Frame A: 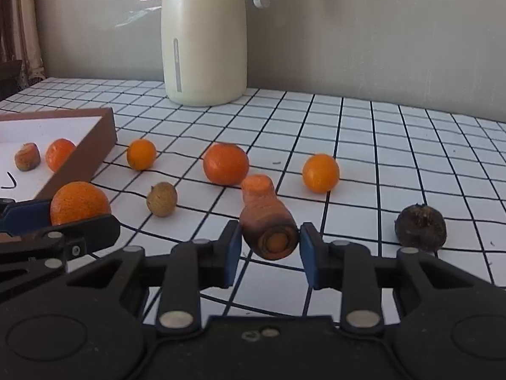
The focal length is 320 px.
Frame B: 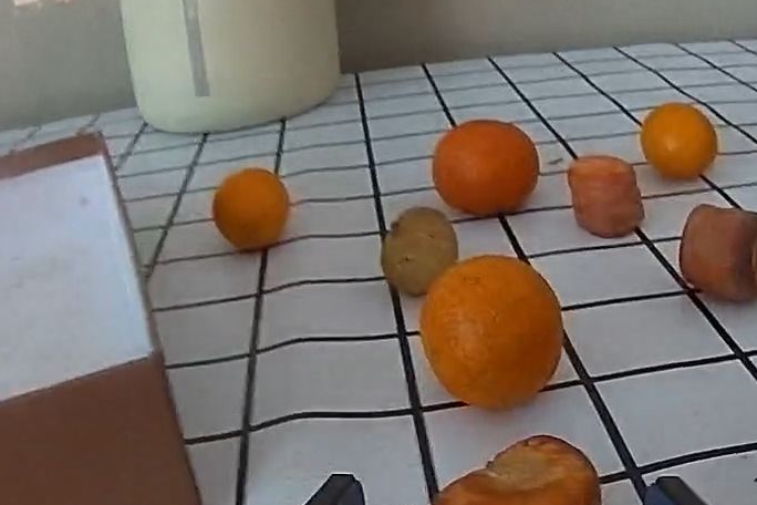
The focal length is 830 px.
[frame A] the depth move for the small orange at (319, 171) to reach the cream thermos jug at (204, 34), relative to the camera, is farther
